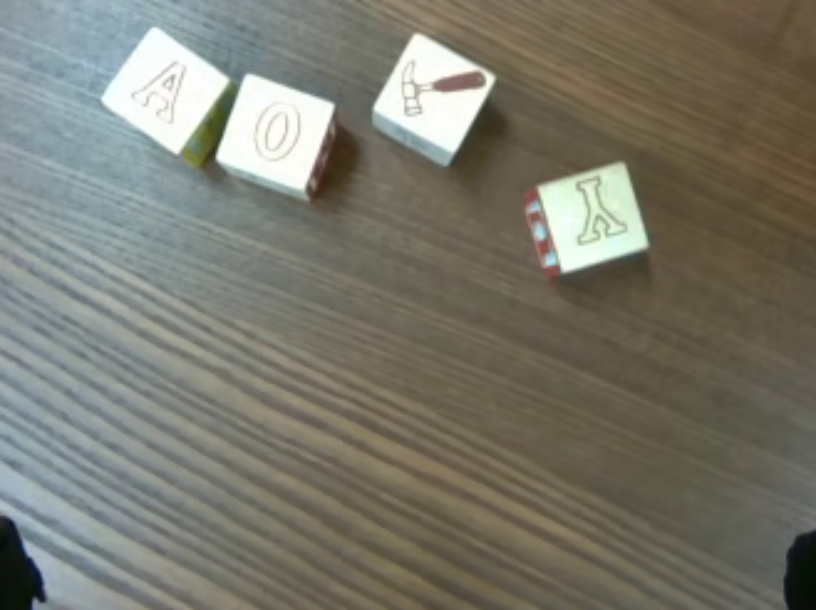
### How far is the pale cube at pixel (440,85) laterally from where the fingertips are (cm)? Count right as positive.
0.6

### How far ahead of the fingertips, in the direction they point, is the pale cube at pixel (440,85) (cm)?
18.8

